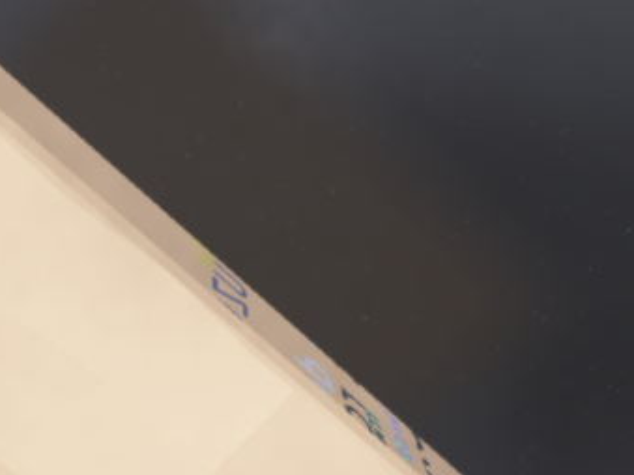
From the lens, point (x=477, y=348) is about 106.7 cm away.
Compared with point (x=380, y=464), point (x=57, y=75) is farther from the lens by 70.6 cm.
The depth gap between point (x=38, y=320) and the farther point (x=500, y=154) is 81.0 cm.
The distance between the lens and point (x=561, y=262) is 103.9 cm.
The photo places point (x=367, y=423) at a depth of 19.8 cm.
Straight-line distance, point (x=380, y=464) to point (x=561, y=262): 89.1 cm.
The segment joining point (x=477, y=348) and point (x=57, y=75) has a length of 61.5 cm.
